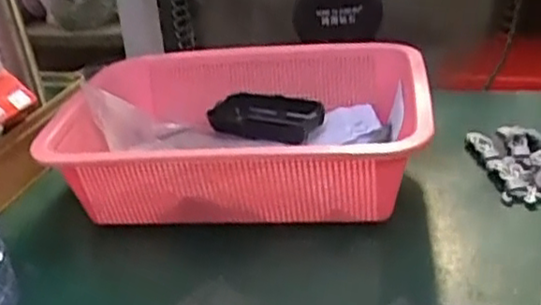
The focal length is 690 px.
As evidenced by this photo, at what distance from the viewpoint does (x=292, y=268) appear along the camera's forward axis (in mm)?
493

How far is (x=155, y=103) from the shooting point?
672mm

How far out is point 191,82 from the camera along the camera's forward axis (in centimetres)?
67.2

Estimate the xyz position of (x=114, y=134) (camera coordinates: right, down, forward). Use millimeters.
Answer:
(-139, -16, 618)

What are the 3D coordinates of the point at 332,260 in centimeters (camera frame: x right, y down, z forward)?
(4.5, 7.8, 50.2)

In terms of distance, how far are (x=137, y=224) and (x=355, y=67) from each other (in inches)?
9.37

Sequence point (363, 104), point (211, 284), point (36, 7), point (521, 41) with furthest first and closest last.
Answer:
point (36, 7), point (521, 41), point (363, 104), point (211, 284)

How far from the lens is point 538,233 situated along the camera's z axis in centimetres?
50.7

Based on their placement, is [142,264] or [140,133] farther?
[140,133]

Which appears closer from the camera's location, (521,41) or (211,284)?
(211,284)

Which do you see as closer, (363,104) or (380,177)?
(380,177)

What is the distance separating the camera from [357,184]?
49.4 centimetres

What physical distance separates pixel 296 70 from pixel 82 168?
234 mm

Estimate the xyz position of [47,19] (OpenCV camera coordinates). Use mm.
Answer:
(-609, -364, 1883)

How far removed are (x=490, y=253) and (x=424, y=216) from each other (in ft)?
0.202

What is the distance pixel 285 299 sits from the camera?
18.13 inches

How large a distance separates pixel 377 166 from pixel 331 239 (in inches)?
3.21

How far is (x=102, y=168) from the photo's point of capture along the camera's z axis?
0.509 metres

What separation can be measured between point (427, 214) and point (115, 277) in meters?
0.243

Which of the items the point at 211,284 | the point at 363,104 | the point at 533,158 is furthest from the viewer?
the point at 363,104

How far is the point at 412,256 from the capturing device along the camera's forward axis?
19.47 inches

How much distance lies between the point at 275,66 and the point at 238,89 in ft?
0.137

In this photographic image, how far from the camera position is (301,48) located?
66.3cm
